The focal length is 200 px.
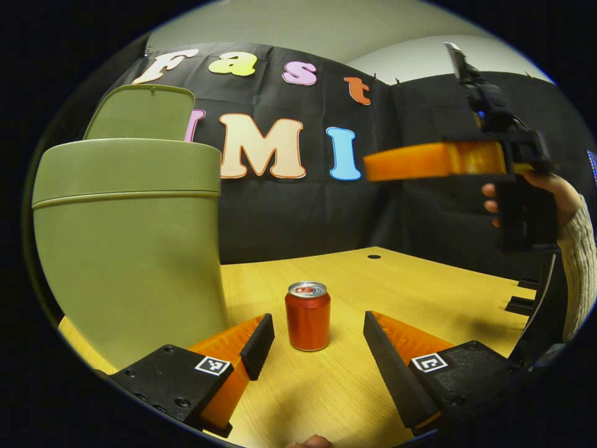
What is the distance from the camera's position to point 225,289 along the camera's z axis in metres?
0.455

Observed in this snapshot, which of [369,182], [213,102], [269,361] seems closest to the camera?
[269,361]

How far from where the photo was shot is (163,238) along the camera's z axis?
114 mm

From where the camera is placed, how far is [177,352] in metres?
0.064

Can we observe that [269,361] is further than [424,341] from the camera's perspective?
Yes

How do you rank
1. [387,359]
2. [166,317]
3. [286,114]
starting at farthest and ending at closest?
[286,114] → [166,317] → [387,359]

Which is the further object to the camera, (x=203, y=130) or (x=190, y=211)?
(x=203, y=130)

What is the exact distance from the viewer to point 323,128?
77.7 centimetres

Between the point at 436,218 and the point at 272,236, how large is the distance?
0.770m

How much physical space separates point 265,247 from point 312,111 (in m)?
0.688

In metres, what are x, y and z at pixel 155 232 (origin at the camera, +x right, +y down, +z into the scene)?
(-0.097, 0.006, 0.110)

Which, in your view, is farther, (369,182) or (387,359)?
(369,182)

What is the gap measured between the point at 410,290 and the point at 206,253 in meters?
0.465

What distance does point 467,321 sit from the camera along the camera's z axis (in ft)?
0.727

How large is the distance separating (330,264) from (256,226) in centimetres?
30.9

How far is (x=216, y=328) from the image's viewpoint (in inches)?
5.64

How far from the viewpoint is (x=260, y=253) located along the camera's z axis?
0.733m

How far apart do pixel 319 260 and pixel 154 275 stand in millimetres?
675

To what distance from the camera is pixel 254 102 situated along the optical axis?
0.648 meters

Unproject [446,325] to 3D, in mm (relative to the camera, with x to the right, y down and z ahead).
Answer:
(256, 202, 233)

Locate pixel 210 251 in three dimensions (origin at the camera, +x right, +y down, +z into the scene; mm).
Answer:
(-70, 23, 145)

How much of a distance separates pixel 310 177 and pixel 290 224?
229 mm

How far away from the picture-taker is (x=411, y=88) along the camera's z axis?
0.768 metres
